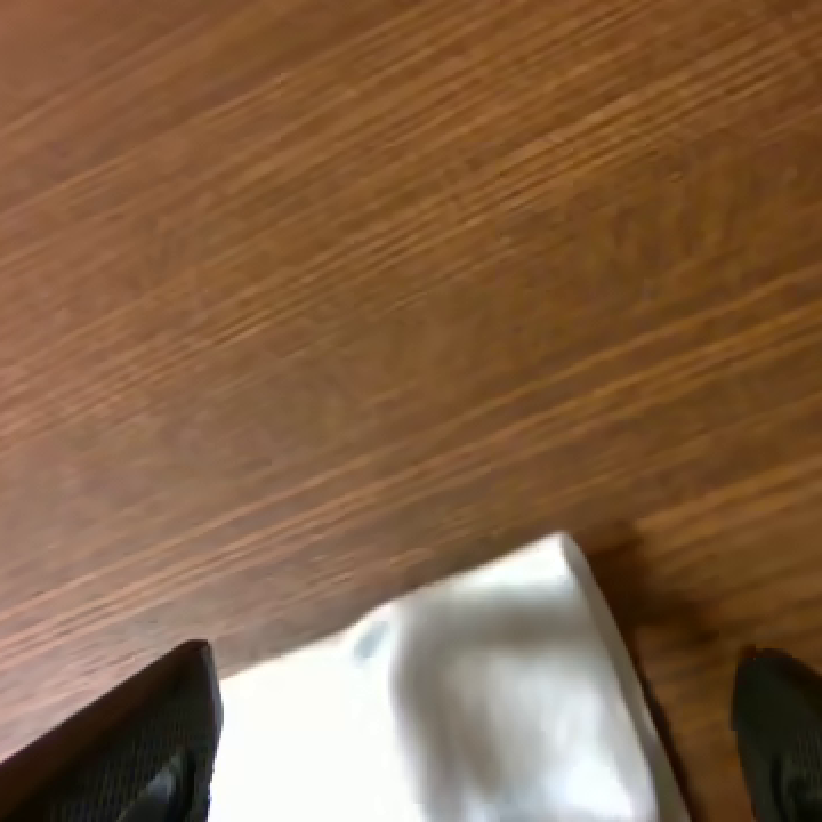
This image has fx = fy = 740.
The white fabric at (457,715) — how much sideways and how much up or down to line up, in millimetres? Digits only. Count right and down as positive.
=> [-5, +20]
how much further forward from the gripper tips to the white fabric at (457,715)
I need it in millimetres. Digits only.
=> 13
